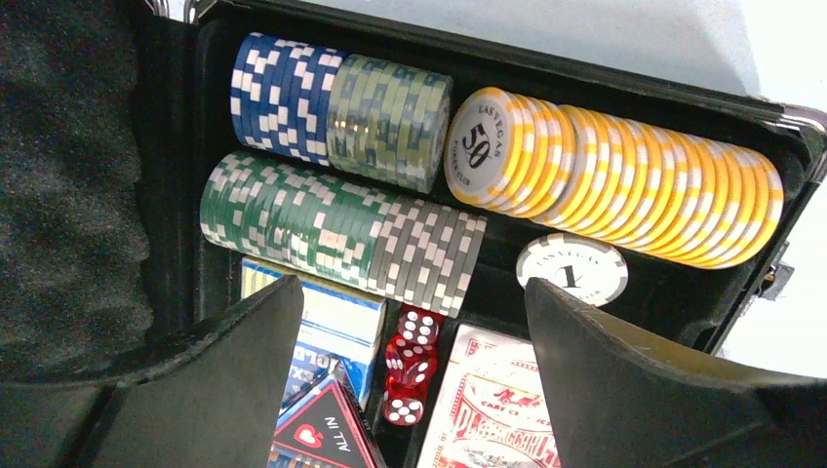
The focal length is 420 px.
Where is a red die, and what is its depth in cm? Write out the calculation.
Location: (417, 329)
Opposite edges: (398, 321), (437, 331)
Size in the image = √((437 − 398)² + (331 − 321)²) = 40 px
True size ≈ 1.7 cm
Distance from the camera = focal length × true size / size in the image = 420 × 1.7 / 40 = 17.9 cm
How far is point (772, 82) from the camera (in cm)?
14.2
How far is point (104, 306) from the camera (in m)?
0.165
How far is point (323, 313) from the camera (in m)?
0.181
